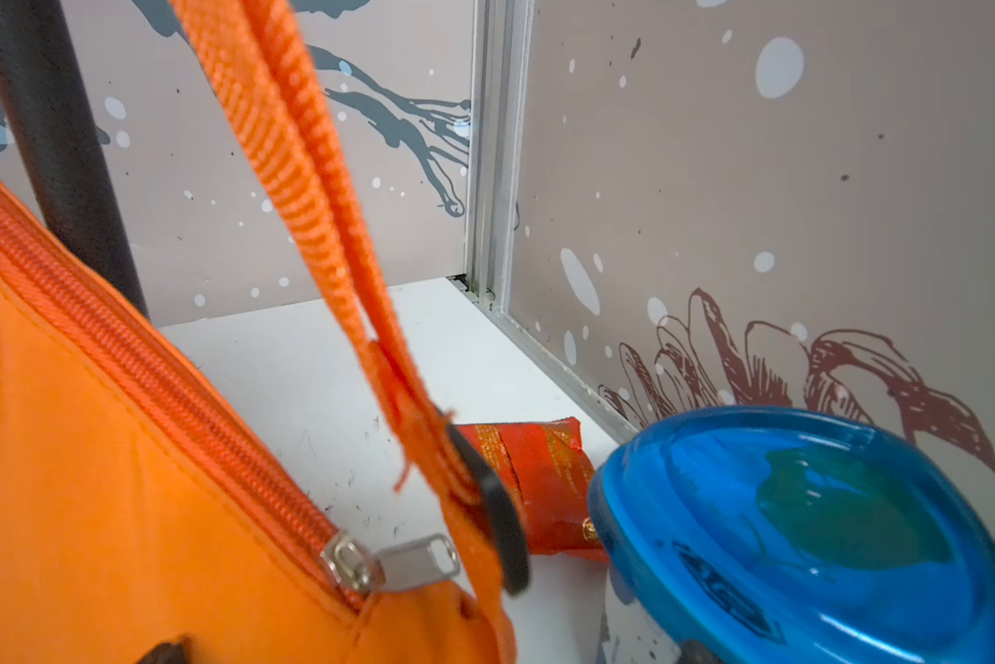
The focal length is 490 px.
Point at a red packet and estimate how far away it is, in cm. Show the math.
Position in the image: (536, 457)
Endpoints: (521, 423), (541, 553)
Span in the image = √((541 - 521)² + (553 - 423)²) = 132 px
Physical span ≈ 7.4 cm
Distance from the camera = focal length · physical span / span in the image = 490 · 7.4 / 132 = 27.5 cm
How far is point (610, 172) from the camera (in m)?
0.351
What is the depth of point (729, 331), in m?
0.287
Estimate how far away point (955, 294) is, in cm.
18.9
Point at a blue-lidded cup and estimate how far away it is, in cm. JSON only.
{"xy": [797, 545], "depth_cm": 14.3}
